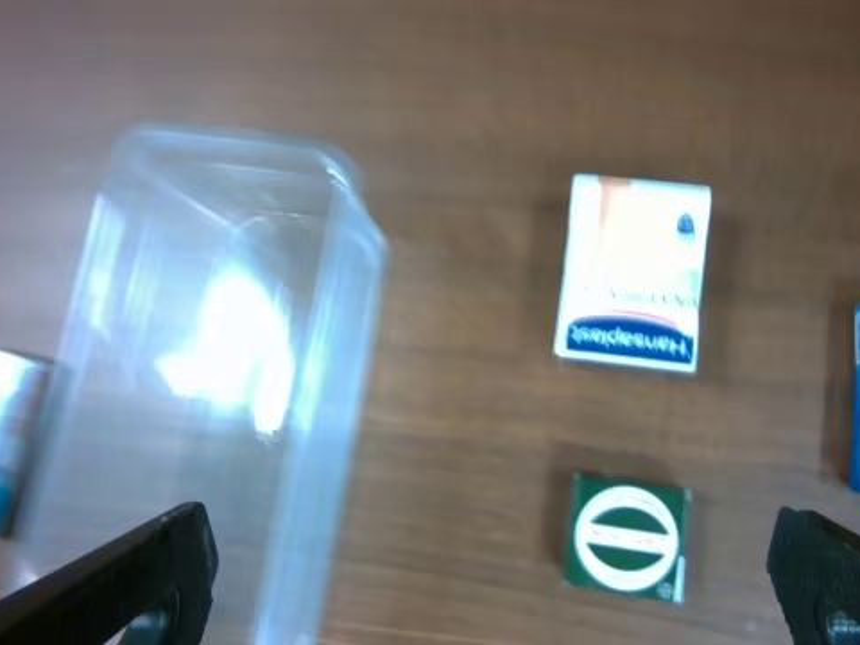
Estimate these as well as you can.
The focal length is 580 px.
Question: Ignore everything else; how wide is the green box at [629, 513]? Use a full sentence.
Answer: Side to side, the width of the green box at [629, 513] is about 65 mm.

